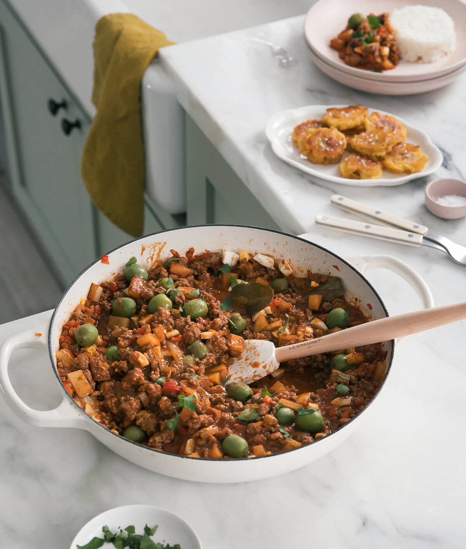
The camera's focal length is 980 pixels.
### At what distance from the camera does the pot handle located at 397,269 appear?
97.8 centimeters from the camera.

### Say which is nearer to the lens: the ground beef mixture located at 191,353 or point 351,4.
That would be the ground beef mixture located at 191,353.

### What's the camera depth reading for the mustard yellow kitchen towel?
Its depth is about 138.0 centimeters.

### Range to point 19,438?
Maybe 89.3 centimeters.

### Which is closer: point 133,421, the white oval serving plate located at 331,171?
Should be point 133,421.

